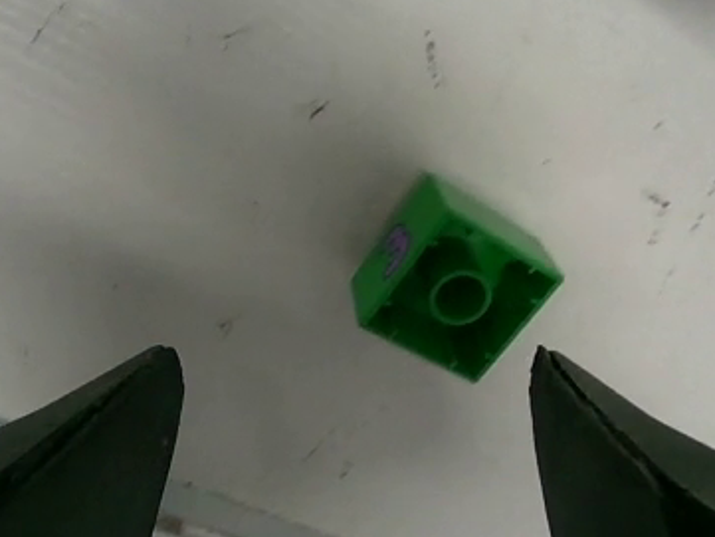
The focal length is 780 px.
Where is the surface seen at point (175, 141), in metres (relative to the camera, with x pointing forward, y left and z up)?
(0.161, 0.037, 0.026)

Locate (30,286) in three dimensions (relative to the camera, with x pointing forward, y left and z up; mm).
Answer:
(174, 72, -4)

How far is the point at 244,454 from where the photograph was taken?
205 mm

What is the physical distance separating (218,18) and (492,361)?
0.090 meters

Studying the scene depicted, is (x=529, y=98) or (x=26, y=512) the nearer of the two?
(x=26, y=512)

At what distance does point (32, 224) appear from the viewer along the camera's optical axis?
16.7 centimetres

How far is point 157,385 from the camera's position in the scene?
0.135 metres

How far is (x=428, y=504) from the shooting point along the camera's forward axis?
0.222 metres

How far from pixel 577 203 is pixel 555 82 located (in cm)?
3.0

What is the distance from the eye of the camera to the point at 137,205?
167mm

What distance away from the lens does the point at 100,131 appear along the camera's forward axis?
15.9cm

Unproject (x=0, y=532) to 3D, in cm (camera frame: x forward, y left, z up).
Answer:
(8.1, 3.7, -2.7)

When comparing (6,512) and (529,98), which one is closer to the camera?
(6,512)

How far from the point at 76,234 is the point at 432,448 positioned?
4.23 inches

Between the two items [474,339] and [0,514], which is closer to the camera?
[0,514]

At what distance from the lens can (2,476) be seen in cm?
8.5

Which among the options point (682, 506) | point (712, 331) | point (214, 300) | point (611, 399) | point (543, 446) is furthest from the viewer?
point (712, 331)

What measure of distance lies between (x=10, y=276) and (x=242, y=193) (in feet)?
0.179

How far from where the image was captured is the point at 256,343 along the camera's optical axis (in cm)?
18.8

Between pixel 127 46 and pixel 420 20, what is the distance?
0.188 feet

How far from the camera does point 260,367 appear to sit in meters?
0.192

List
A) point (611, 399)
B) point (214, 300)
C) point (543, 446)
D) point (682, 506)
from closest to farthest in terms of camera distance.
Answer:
1. point (682, 506)
2. point (611, 399)
3. point (543, 446)
4. point (214, 300)

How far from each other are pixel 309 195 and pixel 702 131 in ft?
0.294
